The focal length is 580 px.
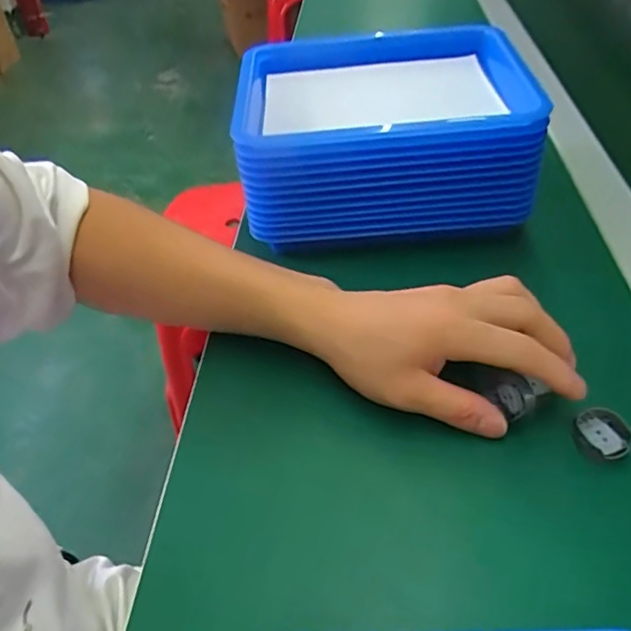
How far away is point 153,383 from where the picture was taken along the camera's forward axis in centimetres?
141.2

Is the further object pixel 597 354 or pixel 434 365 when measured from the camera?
pixel 597 354

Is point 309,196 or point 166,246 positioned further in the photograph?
point 309,196

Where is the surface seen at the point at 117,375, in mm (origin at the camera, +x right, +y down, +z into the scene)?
(-492, 148, 1430)

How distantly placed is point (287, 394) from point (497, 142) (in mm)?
217

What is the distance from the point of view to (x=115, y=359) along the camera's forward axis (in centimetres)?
144.4

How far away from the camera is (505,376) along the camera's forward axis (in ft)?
1.00

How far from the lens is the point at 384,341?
0.31 meters

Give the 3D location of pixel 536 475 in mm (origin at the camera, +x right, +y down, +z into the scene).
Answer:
(120, 87, 311)

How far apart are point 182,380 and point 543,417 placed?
0.81 meters

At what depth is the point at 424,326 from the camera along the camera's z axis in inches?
12.14

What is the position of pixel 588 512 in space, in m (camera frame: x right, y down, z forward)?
(0.143, 0.103, 0.301)

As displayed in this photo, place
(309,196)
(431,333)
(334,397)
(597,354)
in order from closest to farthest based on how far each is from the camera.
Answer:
(431,333), (334,397), (597,354), (309,196)

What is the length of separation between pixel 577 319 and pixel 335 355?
174 mm

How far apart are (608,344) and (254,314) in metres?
0.23

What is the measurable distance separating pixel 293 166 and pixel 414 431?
7.85 inches

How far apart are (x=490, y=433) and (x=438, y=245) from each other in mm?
178

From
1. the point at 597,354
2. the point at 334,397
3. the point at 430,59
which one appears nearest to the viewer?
the point at 334,397

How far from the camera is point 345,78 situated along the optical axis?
52.2 centimetres

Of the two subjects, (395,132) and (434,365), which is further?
(395,132)

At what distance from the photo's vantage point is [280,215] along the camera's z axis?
1.406 ft

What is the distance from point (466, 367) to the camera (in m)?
0.30

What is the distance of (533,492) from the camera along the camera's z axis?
1.018ft
